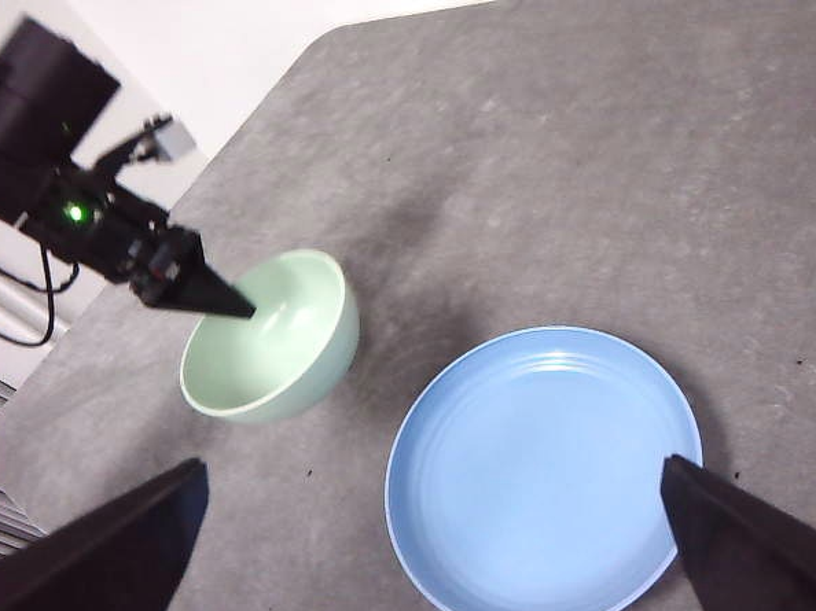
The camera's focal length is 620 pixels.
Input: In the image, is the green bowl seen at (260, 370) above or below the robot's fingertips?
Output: Above.
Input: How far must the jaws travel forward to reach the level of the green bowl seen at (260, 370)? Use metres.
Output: 0.335 m.
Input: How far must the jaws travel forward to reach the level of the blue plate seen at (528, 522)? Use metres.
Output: 0.207 m.
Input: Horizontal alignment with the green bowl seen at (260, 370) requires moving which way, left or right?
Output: Left.
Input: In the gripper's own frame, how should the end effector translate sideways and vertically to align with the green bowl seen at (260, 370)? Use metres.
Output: Left by 0.136 m, then down by 0.134 m.
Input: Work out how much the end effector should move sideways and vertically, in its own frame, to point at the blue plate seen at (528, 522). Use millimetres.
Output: Right by 57 mm, then down by 177 mm.
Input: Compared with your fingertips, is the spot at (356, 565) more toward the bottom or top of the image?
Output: Bottom.
